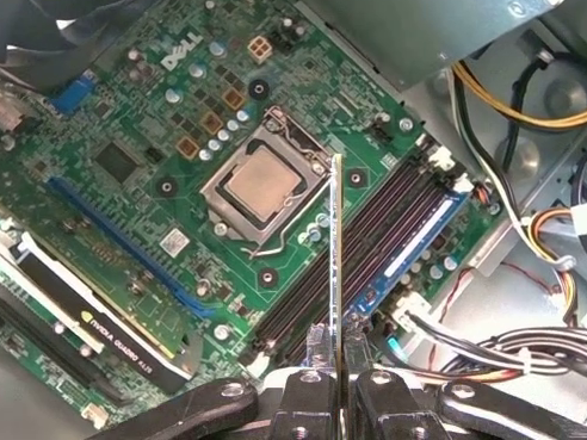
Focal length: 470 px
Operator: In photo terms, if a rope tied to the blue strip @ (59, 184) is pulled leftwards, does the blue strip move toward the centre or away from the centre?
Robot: away from the centre
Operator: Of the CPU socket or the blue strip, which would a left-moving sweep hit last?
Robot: the blue strip
